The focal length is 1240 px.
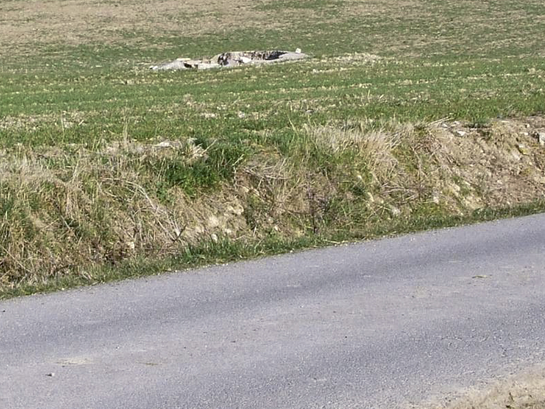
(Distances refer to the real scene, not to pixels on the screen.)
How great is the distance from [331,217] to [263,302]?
10.3ft

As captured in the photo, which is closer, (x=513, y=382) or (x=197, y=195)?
(x=513, y=382)

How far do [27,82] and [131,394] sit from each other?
21.1m

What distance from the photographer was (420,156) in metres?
12.6

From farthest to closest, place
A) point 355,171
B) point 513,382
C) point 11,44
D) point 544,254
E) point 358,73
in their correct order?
point 11,44, point 358,73, point 355,171, point 544,254, point 513,382

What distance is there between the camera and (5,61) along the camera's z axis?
34.2 metres

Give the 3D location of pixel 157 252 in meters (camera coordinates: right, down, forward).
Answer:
(-0.96, 0.40, 10.29)

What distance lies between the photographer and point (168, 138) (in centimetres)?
1549

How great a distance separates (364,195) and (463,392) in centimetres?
544

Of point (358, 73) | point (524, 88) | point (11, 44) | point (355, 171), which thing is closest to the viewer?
point (355, 171)

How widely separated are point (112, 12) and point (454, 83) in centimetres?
2219

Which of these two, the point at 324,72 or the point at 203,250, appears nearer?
the point at 203,250

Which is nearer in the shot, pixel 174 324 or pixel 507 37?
pixel 174 324

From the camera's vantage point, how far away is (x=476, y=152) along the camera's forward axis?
43.3ft

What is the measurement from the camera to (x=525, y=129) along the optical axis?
13947 millimetres

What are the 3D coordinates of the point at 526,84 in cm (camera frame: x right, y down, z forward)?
(477, -226, 2339)

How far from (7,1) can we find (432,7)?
1588 cm

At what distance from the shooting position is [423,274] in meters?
9.33

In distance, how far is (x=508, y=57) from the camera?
3284cm

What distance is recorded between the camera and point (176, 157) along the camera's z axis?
38.0 feet

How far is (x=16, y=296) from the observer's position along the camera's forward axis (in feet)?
28.7

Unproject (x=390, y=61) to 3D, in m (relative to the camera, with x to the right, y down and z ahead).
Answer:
(2.95, -3.59, 31.11)

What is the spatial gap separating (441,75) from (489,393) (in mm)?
20241
